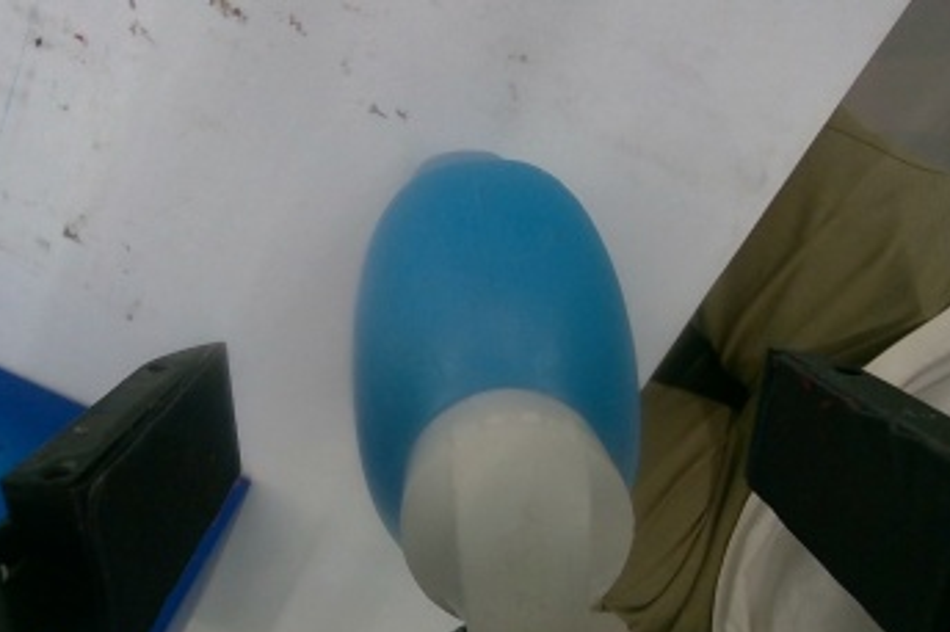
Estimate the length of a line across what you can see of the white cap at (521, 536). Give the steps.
True span ~ 3.1 cm
Endpoints: (407, 561), (631, 514)
Apparent span = sqrt((631 - 407)**2 + (561 - 514)**2) = 229 px
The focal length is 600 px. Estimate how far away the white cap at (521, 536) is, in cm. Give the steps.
Depth = focal length * true span / apparent span = 600 * 3.1 / 229 = 8.1 cm
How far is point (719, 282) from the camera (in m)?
0.406
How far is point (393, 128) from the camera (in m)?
0.249
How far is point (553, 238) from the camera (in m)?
0.103
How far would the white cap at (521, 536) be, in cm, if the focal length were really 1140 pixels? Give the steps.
Depth = focal length * true span / apparent span = 1140 * 3.1 / 229 = 15.4 cm
